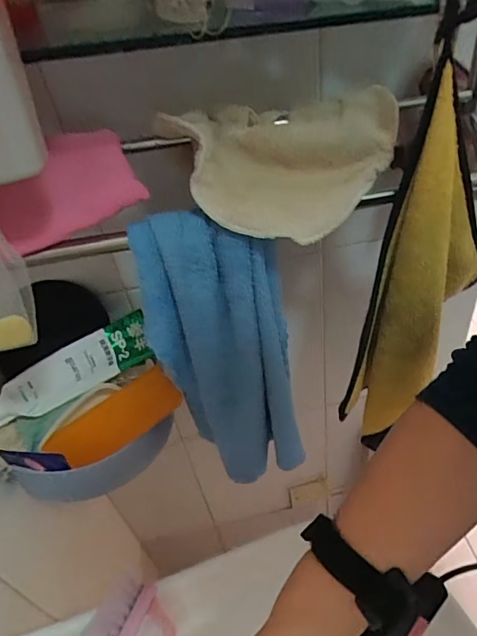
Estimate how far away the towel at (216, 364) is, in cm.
47.9
